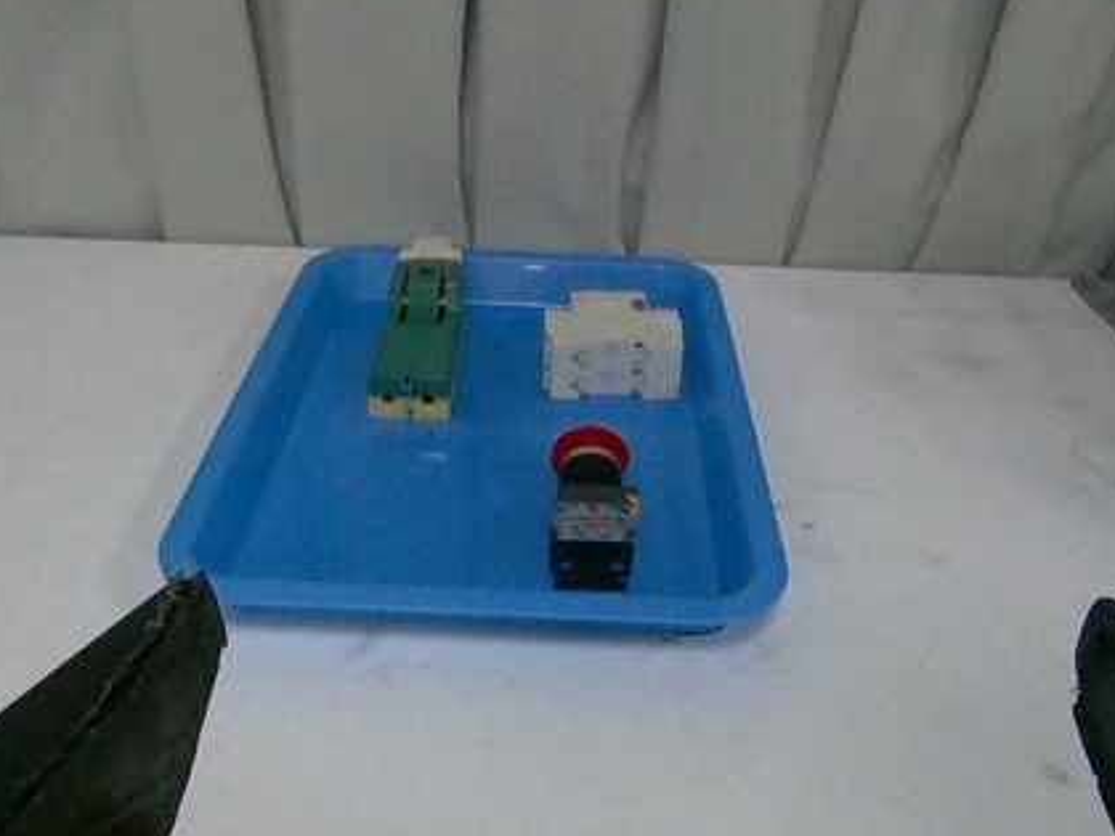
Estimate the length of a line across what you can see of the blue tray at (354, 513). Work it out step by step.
Actual size ≈ 26.2 cm
Opposite edges: (223, 421), (758, 450)
Size in the image = √((758 − 223)² + (450 − 421)²) = 536 px
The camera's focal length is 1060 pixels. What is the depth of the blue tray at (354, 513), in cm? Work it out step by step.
Distance from the camera = focal length × actual size ÷ size in the image = 1060 × 26.2 ÷ 536 = 51.8 cm
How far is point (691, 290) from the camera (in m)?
0.665
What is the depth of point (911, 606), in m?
0.471
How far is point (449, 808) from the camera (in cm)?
37.5
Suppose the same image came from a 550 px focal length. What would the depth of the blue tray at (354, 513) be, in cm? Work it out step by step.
Distance from the camera = focal length × actual size ÷ size in the image = 550 × 26.2 ÷ 536 = 26.9 cm
